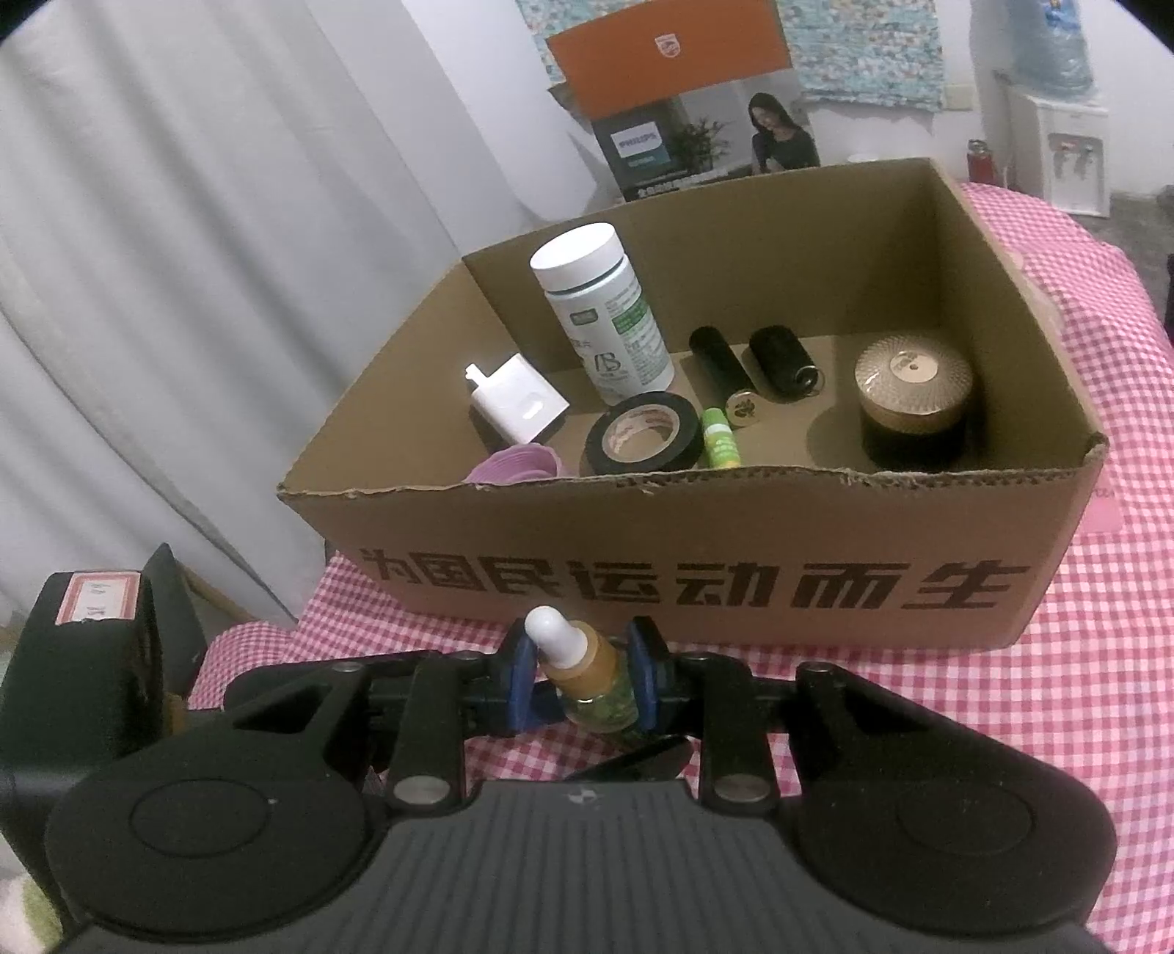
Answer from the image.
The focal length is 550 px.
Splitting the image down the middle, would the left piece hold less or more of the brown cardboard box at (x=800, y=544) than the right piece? less
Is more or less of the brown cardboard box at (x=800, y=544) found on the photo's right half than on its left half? more
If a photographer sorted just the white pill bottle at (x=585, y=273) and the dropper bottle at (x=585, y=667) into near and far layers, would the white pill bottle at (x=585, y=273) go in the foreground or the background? the background
